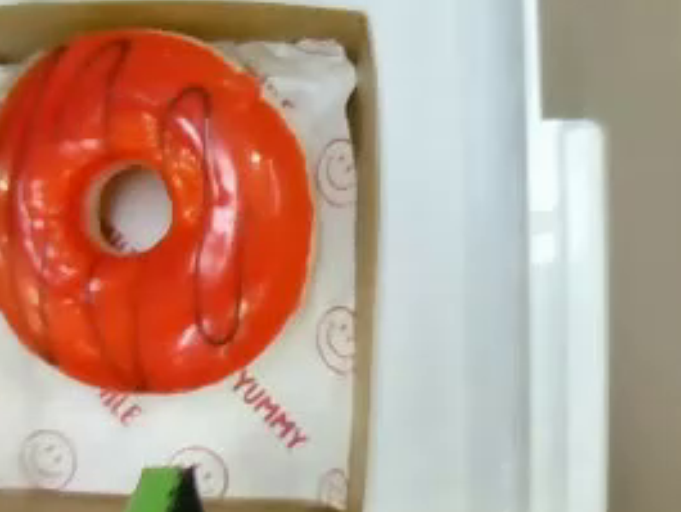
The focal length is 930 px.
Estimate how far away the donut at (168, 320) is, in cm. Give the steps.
Real span ≈ 8.8 cm
Edge pixels: (127, 389), (155, 33)
Span in pixels = √((155 − 127)² + (389 − 33)²) = 357 px
Depth = focal length × real span ÷ span in pixels = 930 × 8.8 ÷ 357 = 22.9 cm
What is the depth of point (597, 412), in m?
0.23
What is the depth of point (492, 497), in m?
0.24
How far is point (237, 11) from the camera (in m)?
0.23
